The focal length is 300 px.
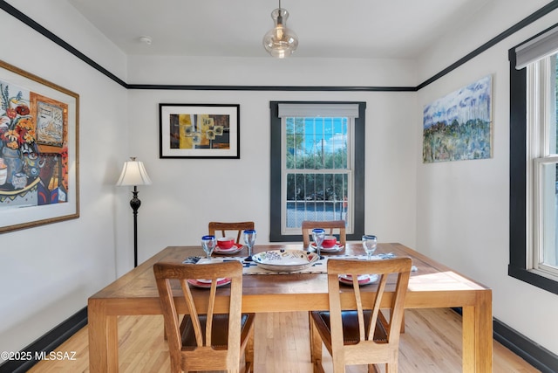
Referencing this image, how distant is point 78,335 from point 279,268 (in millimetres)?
2037

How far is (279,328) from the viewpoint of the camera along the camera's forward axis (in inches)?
104

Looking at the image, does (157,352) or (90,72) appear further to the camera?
(90,72)

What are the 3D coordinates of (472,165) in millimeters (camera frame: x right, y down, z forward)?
(1701, -184, 2664)

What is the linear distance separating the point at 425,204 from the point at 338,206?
0.98m

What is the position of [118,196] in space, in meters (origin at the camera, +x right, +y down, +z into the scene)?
(-1.75, 0.11, 3.31)

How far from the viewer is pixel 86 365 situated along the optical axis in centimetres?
210

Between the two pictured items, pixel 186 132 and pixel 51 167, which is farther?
pixel 186 132

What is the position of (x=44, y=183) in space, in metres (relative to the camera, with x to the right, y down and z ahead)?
(-1.72, -0.03, 2.23)

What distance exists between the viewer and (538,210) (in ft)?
6.91

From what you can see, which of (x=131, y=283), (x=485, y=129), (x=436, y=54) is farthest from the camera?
(x=436, y=54)

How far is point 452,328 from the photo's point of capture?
262 cm

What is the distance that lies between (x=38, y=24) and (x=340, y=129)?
294 cm

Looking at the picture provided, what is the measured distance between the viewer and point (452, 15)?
264 cm

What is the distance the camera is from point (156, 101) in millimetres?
3516

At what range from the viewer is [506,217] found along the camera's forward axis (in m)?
2.31

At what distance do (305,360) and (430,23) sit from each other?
305 centimetres

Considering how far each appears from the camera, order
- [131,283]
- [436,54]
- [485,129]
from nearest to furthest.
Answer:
[131,283] → [485,129] → [436,54]

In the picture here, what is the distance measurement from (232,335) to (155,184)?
2.55m

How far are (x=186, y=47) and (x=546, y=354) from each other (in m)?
3.98

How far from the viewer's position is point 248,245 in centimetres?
212

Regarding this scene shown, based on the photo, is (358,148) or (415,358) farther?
(358,148)

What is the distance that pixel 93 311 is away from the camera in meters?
1.41
